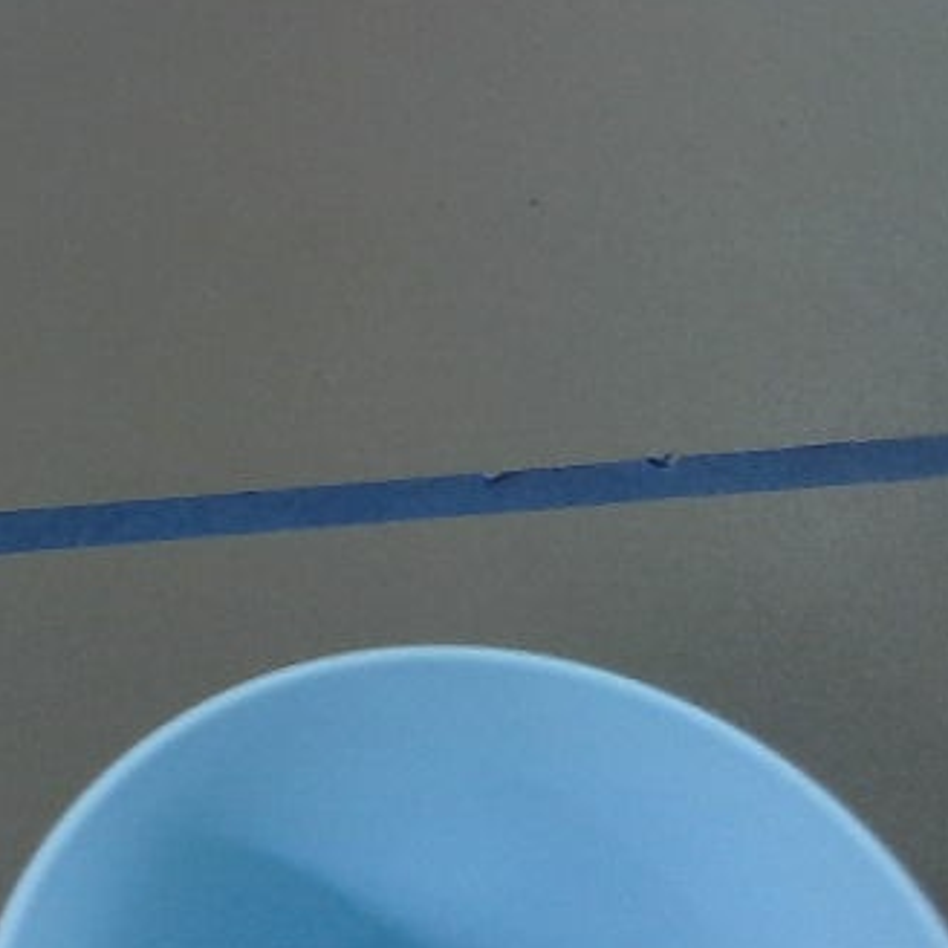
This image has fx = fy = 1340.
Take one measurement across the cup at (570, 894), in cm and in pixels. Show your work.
Real span ≈ 9.1 cm
Opposite edges: (13, 894), (923, 894)
Apparent span = 923 - 13 = 910 px
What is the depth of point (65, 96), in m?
0.33
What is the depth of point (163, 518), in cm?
24.5
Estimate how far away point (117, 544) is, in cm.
24.2
